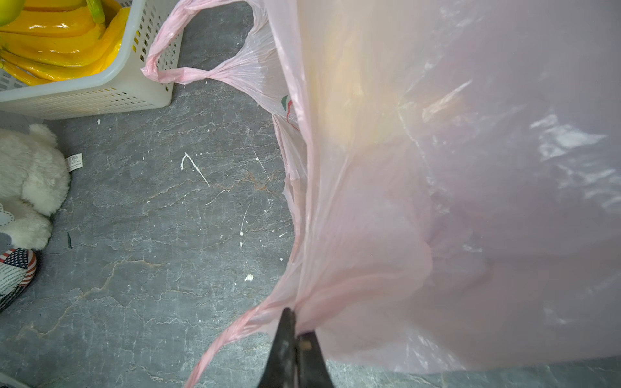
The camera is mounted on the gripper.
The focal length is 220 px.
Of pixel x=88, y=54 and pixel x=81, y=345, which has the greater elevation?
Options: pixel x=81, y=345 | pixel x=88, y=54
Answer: pixel x=88, y=54
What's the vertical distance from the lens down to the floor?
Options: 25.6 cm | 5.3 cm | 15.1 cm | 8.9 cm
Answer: 25.6 cm
